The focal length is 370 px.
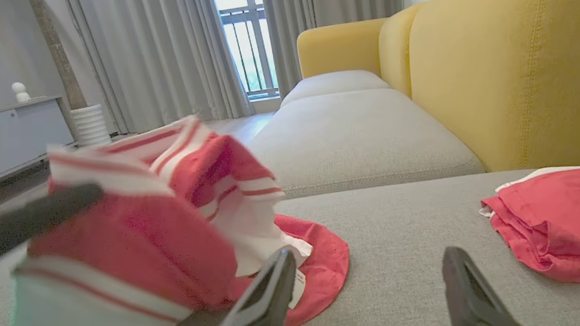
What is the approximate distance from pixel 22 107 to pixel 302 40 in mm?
1872

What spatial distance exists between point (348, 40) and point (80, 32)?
2.591 m

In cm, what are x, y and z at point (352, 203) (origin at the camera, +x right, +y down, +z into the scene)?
(7.7, 5.0, 45.2)

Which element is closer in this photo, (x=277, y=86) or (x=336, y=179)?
(x=336, y=179)

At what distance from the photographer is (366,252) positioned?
329mm

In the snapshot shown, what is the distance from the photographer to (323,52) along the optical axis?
113.27 inches

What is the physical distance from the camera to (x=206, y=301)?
0.270 meters

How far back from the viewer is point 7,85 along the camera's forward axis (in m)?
3.098

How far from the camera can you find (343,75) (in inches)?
94.70

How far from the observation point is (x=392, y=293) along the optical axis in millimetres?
266

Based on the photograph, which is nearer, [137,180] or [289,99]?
[137,180]

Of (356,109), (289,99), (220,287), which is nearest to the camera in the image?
(220,287)

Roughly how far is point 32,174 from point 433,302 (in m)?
3.343

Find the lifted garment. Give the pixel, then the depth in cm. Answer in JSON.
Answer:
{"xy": [148, 231], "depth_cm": 23.9}

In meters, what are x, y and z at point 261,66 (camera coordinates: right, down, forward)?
(-0.259, -0.947, 3.996)

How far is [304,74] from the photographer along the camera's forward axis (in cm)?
298.3

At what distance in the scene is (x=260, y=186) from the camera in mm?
278

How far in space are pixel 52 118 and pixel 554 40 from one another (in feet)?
10.318
